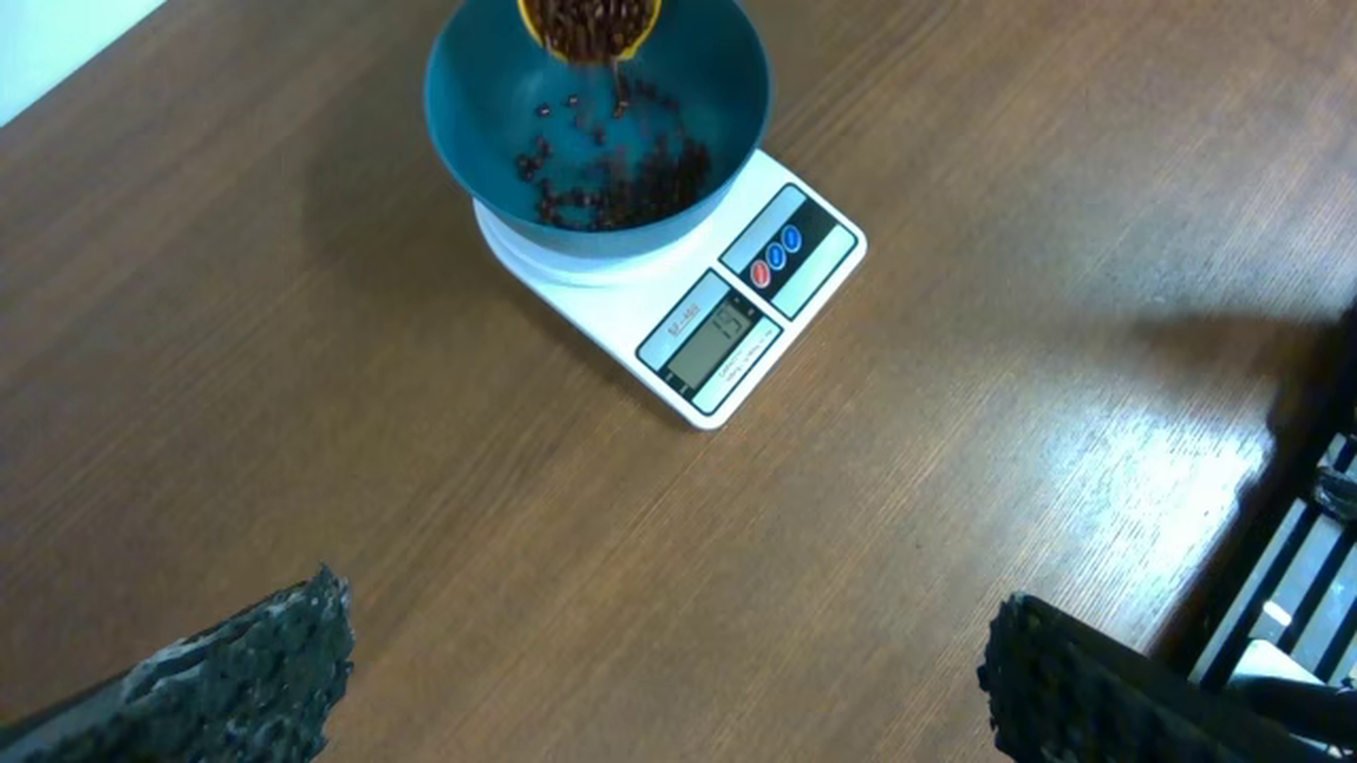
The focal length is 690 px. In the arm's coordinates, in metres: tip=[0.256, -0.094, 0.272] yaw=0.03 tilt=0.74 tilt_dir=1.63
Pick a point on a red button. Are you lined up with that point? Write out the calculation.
Red button: pixel (760, 274)
Going straight down, the gripper lands at: (693, 597)
Offset right in the picture ≈ 0.039 m
Offset up in the picture ≈ 0.178 m
Picture right, in the arm's axes = (cos(yaw), sin(yaw)) = (cos(0.03), sin(0.03)) = (1.000, 0.030)
Picture up, in the arm's axes = (-sin(yaw), cos(yaw)) = (-0.030, 1.000)
Move = offset right × picture right + offset up × picture up = 0.039 × (1.000, 0.030) + 0.178 × (-0.030, 1.000) = (0.034, 0.179) m
New position = tip + move = (0.256, -0.094) + (0.034, 0.179) = (0.290, 0.085) m
Length of the move = √(0.034² + 0.179²) = 0.182 m
Lined up (within 0.02 m)? 0.182 ≥ 0.02, so no
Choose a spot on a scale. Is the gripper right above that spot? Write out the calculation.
Scale: pixel (700, 308)
Going straight down, the gripper lands at: (693, 597)
Offset right in the picture ≈ 0.005 m
Offset up in the picture ≈ 0.157 m
Picture right, in the arm's axes = (cos(yaw), sin(yaw)) = (cos(0.03), sin(0.03)) = (1.000, 0.030)
Picture up, in the arm's axes = (-sin(yaw), cos(yaw)) = (-0.030, 1.000)
Move = offset right × picture right + offset up × picture up = 0.005 × (1.000, 0.030) + 0.157 × (-0.030, 1.000) = (0.000, 0.157) m
New position = tip + move = (0.256, -0.094) + (0.000, 0.157) = (0.256, 0.063) m
Length of the move = √(0.000² + 0.157²) = 0.157 m
Lined up (within 0.02 m)? 0.157 ≥ 0.02, so no
